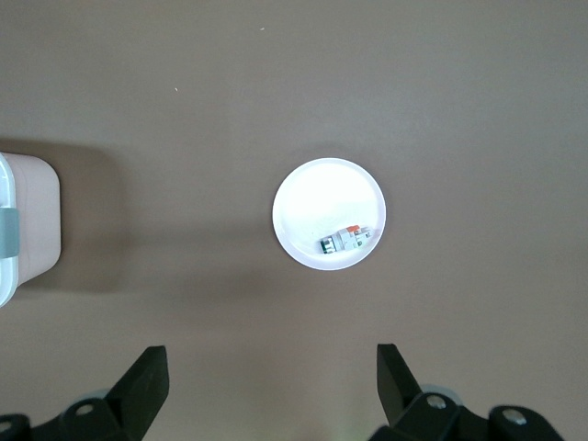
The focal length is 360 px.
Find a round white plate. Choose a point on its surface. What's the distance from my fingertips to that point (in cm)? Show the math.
Where the fingertips would meet: pixel (272, 351), depth: about 16.4 cm
Round white plate: pixel (317, 197), depth: about 58.6 cm
Ahead = object depth - fingertip depth = 58.6 - 16.4 = 42.2 cm
Right of the fingertips: about 4.6 cm
Down from the fingertips: about -9.9 cm
Distance = sqrt(ahead^2 + right^2 + down^2) = sqrt(42.2^2 + 4.6^2 + (-9.9)^2) = 43.6 cm
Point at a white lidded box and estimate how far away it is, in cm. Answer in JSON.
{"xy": [28, 225], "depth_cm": 50.2}
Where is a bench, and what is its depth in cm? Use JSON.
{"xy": [276, 83], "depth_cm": 56.9}
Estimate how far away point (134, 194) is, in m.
0.598
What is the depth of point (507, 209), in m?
0.590
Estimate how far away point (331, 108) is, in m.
0.573
